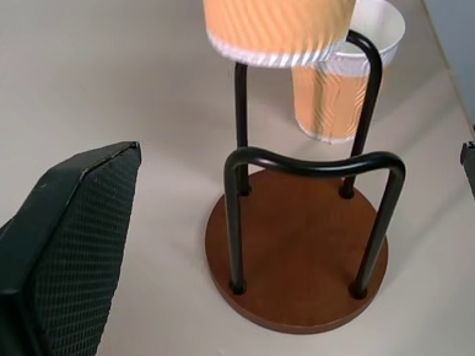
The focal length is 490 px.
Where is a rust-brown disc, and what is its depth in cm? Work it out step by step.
Location: (306, 233)
Edge pixels: (205, 242), (385, 265)
Apparent size = √((385 - 205)² + (265 - 242)²) = 181 px
True size ≈ 10.2 cm
Depth = focal length × true size / apparent size = 490 × 10.2 / 181 = 27.6 cm
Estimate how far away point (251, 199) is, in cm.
30.1
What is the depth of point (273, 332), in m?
0.250
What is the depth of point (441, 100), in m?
0.369
